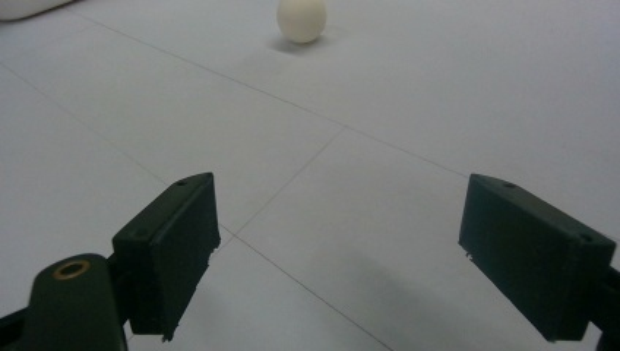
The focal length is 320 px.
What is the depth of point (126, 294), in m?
0.07
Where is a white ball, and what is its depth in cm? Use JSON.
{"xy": [310, 16], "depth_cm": 24.1}
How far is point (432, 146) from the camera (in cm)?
17.7
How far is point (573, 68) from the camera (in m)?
0.22
